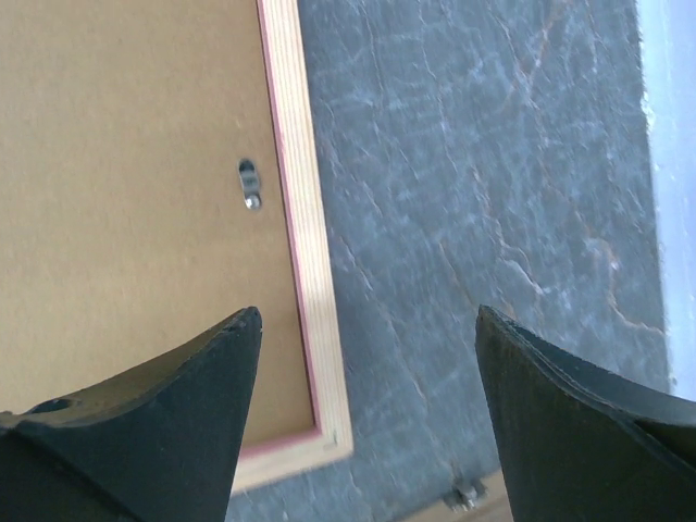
| nearer of point (472, 121) and point (221, 276) | point (221, 276) |
| shallower of point (25, 63) and point (547, 422) | point (547, 422) |
| point (238, 49) depth from viewpoint (cm) | 21.4 |
| point (417, 226) distance from lens (cm) | 25.7 |
